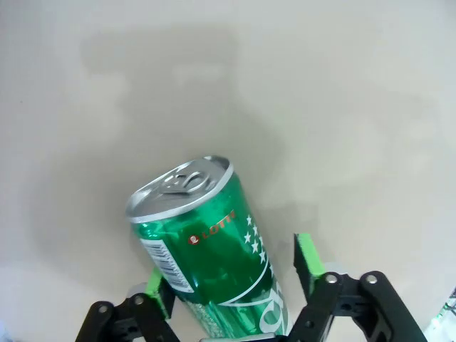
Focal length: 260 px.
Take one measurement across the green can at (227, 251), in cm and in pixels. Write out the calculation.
Actual span ~ 4.5 cm
Edge pixels: (164, 277), (262, 238)
Span in pixels = sqrt((262 - 164)**2 + (277 - 238)**2) = 105 px
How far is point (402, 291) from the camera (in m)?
0.216
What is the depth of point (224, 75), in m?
0.121
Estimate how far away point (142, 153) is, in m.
0.126
